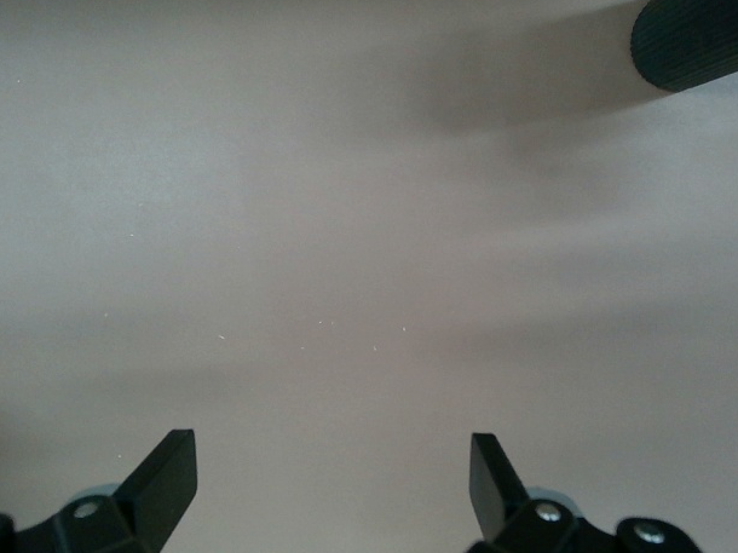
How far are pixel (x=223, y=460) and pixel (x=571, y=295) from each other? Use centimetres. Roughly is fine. I'd say 43 cm.
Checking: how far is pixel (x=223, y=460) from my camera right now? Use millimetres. Around 542 mm.
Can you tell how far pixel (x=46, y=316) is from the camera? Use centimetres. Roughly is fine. It's roughly 52 cm from the lens.
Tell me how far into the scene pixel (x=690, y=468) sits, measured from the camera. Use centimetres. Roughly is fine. Roughly 53 cm from the viewpoint.
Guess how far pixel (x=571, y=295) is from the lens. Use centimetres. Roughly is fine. 50 cm.
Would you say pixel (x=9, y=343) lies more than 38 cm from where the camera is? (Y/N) Y
